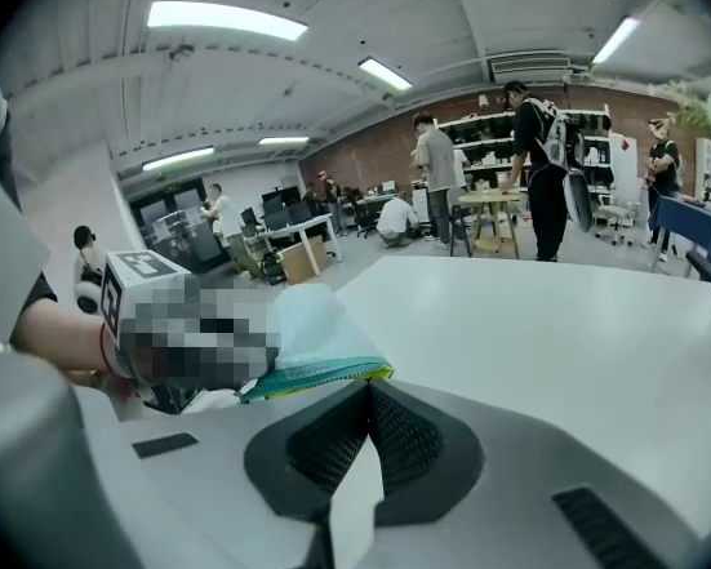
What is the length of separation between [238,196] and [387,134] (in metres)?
4.194

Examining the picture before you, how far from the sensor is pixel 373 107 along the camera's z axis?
359.9 centimetres

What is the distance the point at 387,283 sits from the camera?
1.295 feet

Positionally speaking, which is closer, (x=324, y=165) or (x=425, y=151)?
(x=425, y=151)

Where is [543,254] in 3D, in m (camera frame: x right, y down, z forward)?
(1.628, -0.261, 1.266)

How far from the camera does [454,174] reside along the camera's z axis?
1.960 metres

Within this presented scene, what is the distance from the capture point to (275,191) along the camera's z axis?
17.679 ft

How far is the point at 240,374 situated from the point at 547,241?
2.041 m

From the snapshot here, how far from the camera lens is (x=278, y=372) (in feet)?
0.465

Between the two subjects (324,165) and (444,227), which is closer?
(444,227)

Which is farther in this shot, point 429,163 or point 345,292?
point 429,163

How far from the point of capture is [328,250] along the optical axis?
3825 millimetres

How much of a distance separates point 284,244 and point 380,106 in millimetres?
3808

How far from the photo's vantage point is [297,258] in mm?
2667

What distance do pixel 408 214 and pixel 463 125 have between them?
77.92 inches

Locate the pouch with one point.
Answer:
(310, 332)

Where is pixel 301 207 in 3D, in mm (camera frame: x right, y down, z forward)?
(-779, -1099, 2646)

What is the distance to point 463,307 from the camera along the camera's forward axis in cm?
26.1
